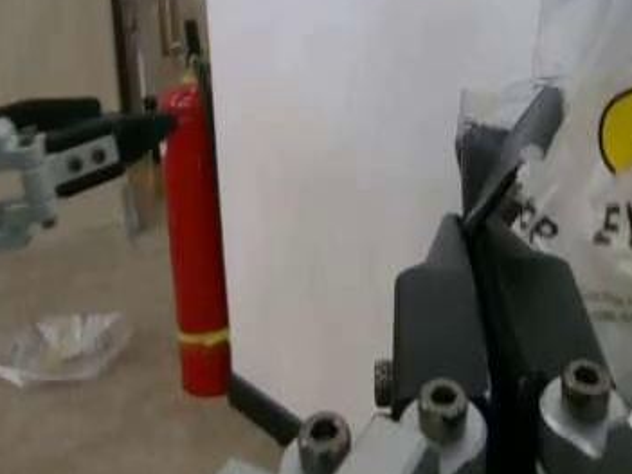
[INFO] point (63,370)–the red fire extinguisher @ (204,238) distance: 38.7 cm
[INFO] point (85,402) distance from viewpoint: 114.9 cm
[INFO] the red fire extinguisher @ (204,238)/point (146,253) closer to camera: The red fire extinguisher @ (204,238)
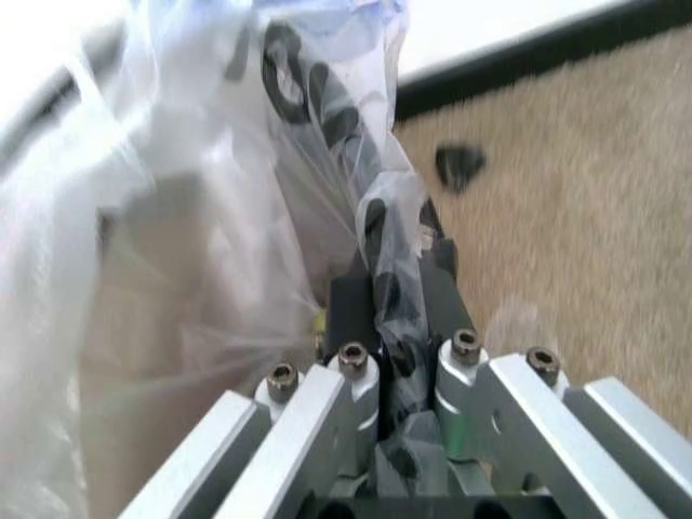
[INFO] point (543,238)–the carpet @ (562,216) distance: 2.9 cm
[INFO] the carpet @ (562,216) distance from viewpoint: 37.5 cm
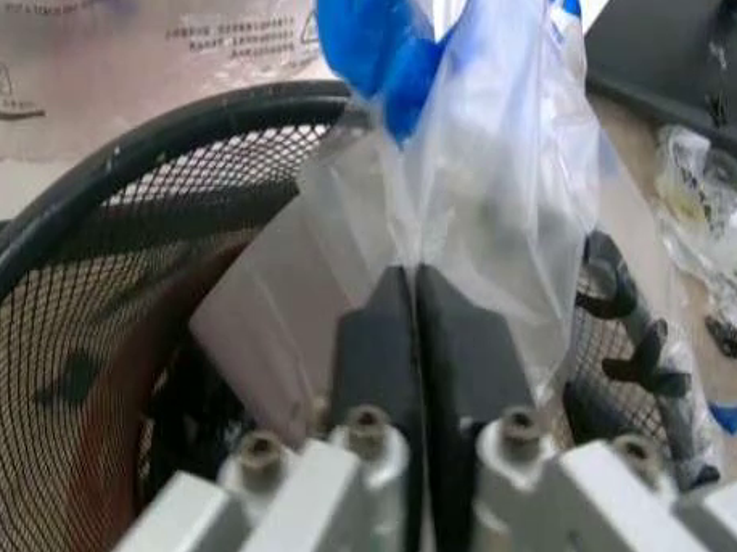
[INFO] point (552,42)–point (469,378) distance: 10.6 cm
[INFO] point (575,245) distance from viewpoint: 13.8 cm
